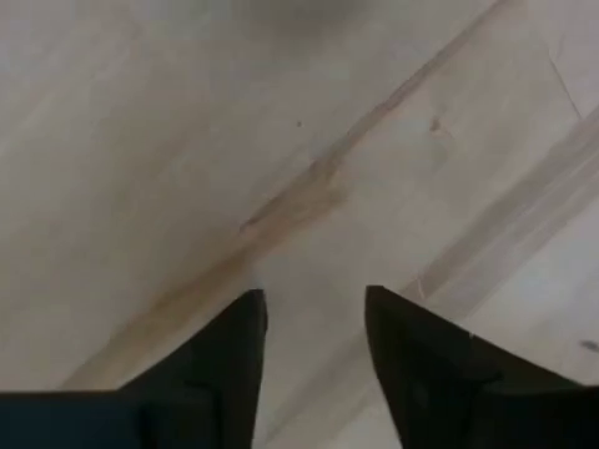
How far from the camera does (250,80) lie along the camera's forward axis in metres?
0.099

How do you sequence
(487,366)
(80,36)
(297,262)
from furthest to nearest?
(297,262) > (80,36) > (487,366)

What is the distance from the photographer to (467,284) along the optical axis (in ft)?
0.419

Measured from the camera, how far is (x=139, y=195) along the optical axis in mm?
95

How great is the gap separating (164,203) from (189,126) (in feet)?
0.065

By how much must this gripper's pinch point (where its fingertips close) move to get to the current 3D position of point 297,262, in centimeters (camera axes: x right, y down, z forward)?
(-0.3, -1.0, 0.0)

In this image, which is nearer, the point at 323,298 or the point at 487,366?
the point at 487,366

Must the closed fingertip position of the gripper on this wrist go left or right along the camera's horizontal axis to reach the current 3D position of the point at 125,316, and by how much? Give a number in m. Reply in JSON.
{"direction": "left", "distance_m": 0.046}

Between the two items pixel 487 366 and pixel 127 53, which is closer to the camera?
pixel 487 366

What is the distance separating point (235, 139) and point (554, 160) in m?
0.100

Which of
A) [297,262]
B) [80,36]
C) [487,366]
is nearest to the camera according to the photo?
[487,366]

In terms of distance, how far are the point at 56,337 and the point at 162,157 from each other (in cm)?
5.1

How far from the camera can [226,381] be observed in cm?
6.3

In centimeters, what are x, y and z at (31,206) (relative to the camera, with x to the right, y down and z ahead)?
(-6.2, -0.4, 8.8)

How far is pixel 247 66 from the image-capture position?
0.099 metres

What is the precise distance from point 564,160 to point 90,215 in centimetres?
13.9

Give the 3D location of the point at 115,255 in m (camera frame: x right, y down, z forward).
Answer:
(-0.045, 0.007, 0.096)

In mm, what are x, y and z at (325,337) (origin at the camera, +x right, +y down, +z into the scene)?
(7, 32, 116)

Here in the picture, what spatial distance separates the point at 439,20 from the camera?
112 mm

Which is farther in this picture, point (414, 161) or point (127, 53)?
point (414, 161)

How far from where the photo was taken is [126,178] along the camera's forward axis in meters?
0.094

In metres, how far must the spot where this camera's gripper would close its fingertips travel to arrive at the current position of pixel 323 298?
0.006

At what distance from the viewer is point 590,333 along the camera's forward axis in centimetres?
14.7

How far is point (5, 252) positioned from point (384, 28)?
0.357 feet

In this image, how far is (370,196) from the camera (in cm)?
11.4

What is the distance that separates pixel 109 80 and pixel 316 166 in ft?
0.178

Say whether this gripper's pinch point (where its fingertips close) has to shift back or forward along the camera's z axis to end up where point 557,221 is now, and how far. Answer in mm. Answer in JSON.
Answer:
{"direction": "forward", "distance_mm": 25}
